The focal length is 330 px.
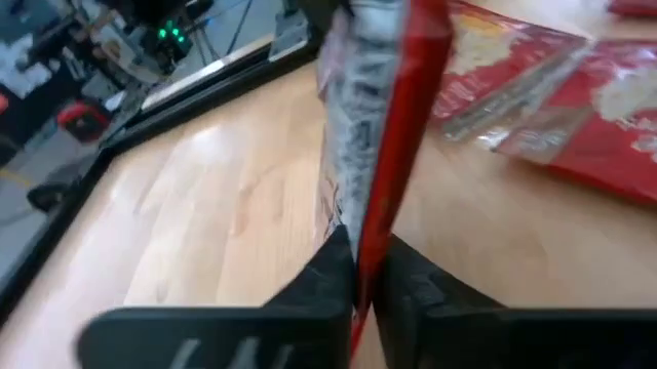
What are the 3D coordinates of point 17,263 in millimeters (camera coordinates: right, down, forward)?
(-324, 79, 341)

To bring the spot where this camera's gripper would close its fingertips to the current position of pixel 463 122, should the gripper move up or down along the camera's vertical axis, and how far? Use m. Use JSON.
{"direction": "up", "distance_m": 0.060}

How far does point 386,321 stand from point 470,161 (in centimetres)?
14.0

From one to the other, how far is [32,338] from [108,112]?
409.0cm

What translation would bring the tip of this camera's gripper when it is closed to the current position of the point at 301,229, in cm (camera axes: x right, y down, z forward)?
(-3.0, 0.8, 11.0)

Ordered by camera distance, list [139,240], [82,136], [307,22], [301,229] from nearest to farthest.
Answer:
[301,229] < [139,240] < [307,22] < [82,136]

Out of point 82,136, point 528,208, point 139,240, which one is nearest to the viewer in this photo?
point 528,208

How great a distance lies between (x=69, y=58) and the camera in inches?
143.16

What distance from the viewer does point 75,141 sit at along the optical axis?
3699mm

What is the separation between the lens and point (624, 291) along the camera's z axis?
124 millimetres

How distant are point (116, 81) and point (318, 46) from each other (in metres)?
4.511

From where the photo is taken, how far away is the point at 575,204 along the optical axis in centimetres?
15.3

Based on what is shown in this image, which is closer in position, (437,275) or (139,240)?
(437,275)

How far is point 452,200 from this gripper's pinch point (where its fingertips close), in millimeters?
94

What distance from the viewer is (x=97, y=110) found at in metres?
3.468

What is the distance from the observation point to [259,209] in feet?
0.829

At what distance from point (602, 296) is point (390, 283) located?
0.104 m

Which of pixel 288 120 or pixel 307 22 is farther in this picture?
pixel 307 22

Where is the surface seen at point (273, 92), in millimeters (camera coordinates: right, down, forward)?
(-66, -109, 381)

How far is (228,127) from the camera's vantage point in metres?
0.373

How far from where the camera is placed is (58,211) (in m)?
0.388

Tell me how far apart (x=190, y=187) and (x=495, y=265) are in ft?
0.901

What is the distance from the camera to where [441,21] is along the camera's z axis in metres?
0.057

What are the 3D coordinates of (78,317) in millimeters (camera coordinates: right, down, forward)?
(-202, 104, 263)

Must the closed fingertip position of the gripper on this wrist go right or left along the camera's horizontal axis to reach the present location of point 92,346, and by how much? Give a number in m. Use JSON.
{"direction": "left", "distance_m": 0.036}

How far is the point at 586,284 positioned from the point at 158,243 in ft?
0.954

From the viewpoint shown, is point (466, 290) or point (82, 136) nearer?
point (466, 290)
